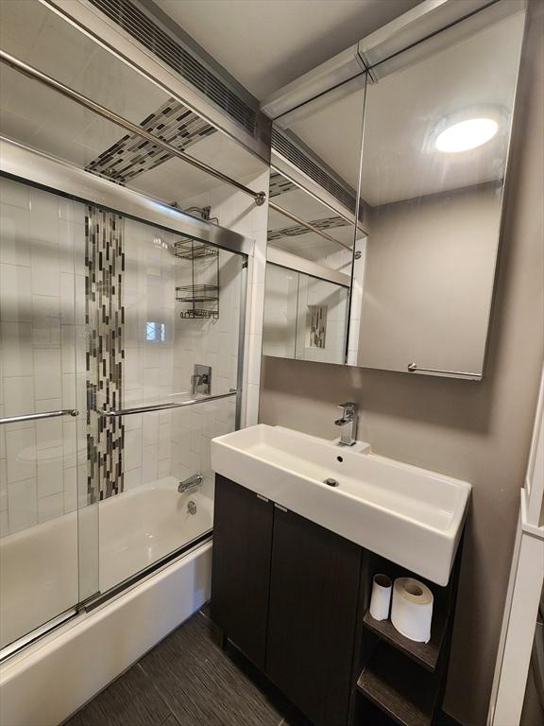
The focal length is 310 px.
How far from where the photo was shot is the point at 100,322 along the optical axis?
67.5 inches

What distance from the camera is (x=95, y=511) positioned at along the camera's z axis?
1556 mm

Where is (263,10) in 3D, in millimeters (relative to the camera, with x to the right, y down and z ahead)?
(-28, -1236, 1084)

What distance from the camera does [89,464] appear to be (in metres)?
1.77

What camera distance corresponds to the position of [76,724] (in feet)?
3.63

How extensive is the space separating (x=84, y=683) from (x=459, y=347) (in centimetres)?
182

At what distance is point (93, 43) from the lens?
102cm

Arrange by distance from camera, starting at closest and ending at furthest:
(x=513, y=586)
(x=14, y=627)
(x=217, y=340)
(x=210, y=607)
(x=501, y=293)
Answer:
(x=513, y=586), (x=501, y=293), (x=14, y=627), (x=210, y=607), (x=217, y=340)

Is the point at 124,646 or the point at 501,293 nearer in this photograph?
the point at 501,293

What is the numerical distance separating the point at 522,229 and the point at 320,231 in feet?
2.52

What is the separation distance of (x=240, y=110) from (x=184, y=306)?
1127 millimetres

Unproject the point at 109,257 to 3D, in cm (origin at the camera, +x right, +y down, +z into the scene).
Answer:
(-90, -58, 171)

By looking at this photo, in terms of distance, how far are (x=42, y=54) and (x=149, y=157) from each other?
21.0 inches

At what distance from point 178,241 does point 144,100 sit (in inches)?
26.3

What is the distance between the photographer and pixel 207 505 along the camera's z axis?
6.37 ft

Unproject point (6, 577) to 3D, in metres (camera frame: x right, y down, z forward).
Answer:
(-1.27, 1.02, 1.48)

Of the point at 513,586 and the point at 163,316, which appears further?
the point at 163,316

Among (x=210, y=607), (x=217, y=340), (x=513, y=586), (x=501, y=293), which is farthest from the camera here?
(x=217, y=340)

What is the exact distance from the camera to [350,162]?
1.30m

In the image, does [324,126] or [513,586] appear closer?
[513,586]

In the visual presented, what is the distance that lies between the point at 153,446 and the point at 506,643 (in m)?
1.98

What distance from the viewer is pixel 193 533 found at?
1783 millimetres

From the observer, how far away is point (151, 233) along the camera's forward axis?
5.76 feet
